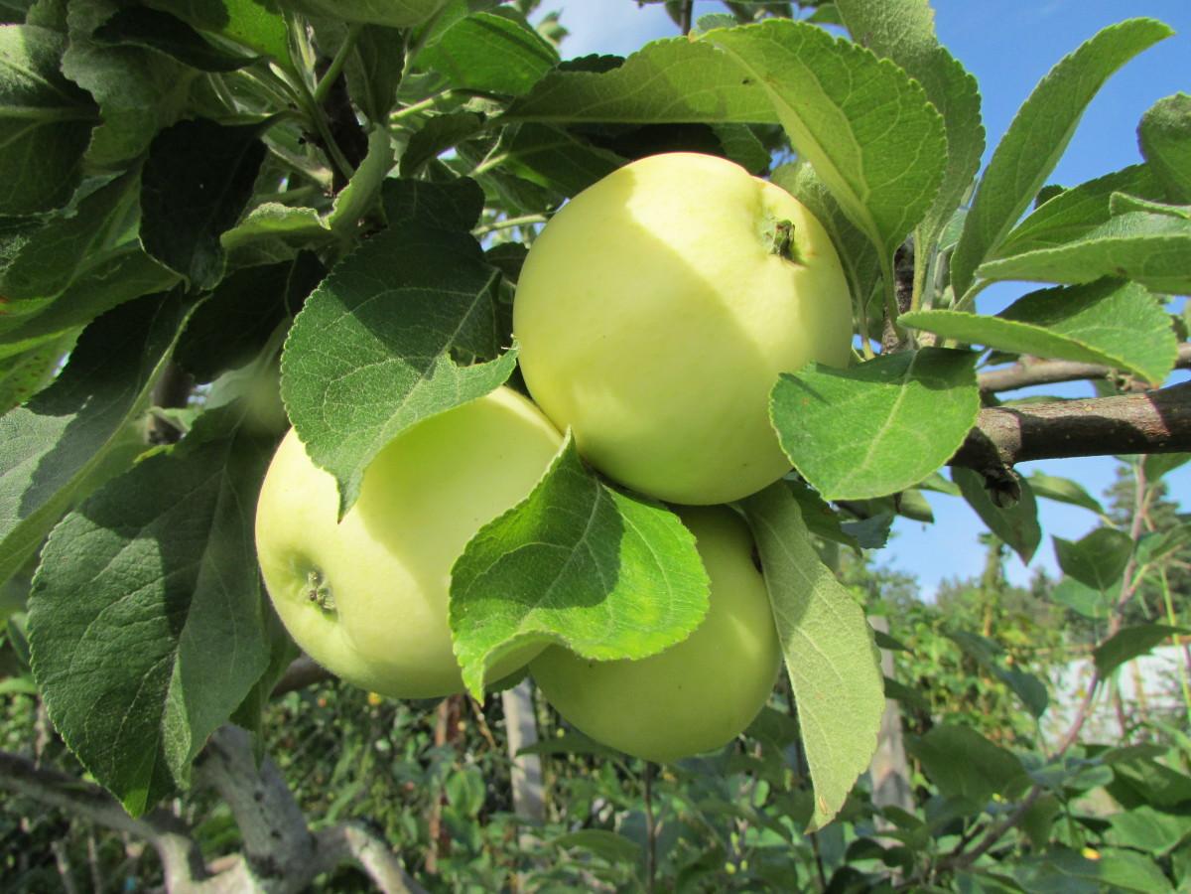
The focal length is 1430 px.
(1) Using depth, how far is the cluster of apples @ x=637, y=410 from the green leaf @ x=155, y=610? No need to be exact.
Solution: 12cm.
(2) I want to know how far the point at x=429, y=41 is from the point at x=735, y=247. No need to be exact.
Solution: 12cm.
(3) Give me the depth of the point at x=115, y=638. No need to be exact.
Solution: 31cm.
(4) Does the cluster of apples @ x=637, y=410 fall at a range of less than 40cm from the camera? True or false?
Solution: True.
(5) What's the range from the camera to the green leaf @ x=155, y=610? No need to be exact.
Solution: 32cm.
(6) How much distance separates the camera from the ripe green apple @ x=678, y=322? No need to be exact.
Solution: 28cm.
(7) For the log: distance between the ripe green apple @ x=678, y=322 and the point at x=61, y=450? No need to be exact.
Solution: 14cm.
